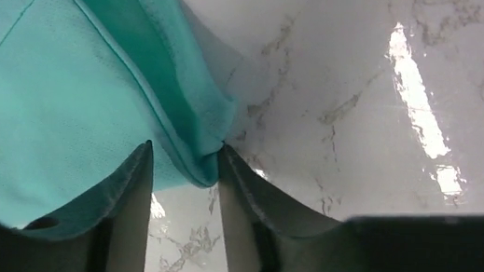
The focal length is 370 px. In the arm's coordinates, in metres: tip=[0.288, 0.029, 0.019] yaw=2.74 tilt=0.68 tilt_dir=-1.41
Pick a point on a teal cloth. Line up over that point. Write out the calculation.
Teal cloth: pixel (47, 54)
Going straight down, the gripper lands at: (184, 153)
Offset right in the picture ≈ -0.064 m
Offset up in the picture ≈ 0.037 m
Picture right, in the arm's axes = (cos(yaw), sin(yaw)) = (cos(2.74), sin(2.74)) = (-0.920, 0.391)
Picture up, in the arm's axes = (-sin(yaw), cos(yaw)) = (-0.391, -0.920)
Move = offset right * picture right + offset up * picture up = -0.064 * (-0.920, 0.391) + 0.037 * (-0.391, -0.920) = (0.044, -0.059) m
New position = tip + move = (0.288, 0.029) + (0.044, -0.059) = (0.332, -0.030) m
Length of the move = sqrt(0.044^2 + (-0.059)^2) = 0.074 m
Lined up already (within 0.02 m)? 0.074 >= 0.02, so no
